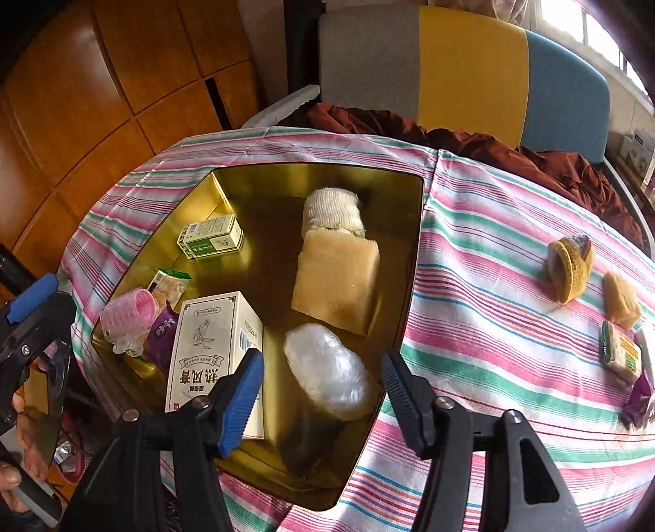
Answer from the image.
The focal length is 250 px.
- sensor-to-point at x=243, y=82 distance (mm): 926
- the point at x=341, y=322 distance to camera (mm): 177
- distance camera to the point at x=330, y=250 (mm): 183
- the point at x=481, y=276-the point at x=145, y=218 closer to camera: point at x=481, y=276
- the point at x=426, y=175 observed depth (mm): 299
